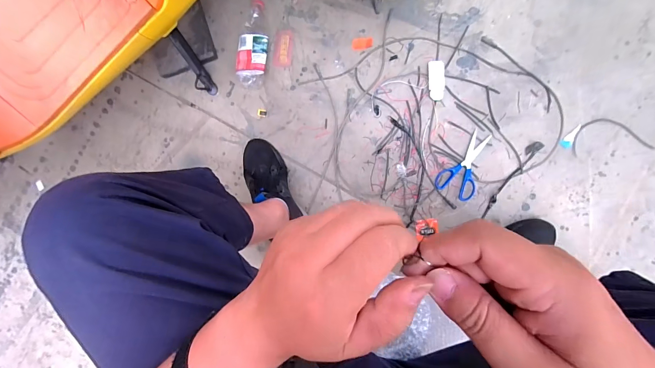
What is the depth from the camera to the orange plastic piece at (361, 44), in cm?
71.7
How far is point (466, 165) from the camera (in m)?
0.676
